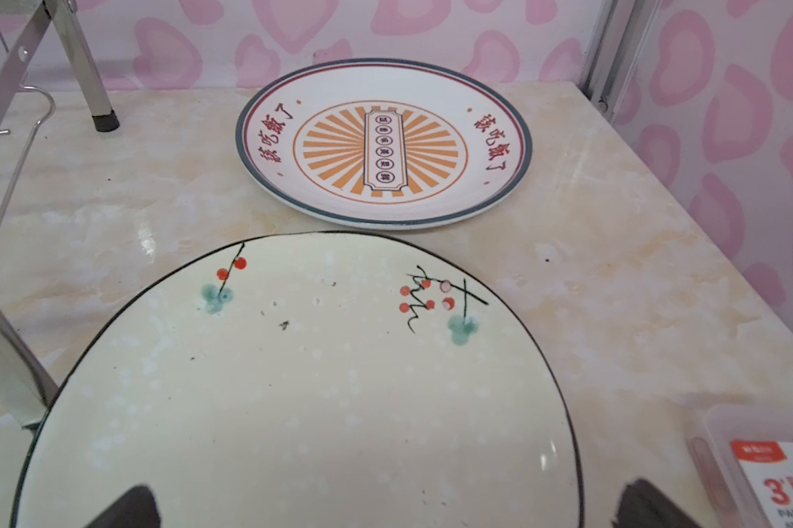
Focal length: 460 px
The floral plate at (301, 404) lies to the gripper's left.
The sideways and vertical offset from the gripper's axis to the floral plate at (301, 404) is 3 cm to the left and 6 cm down.
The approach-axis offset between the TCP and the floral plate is 9 cm.
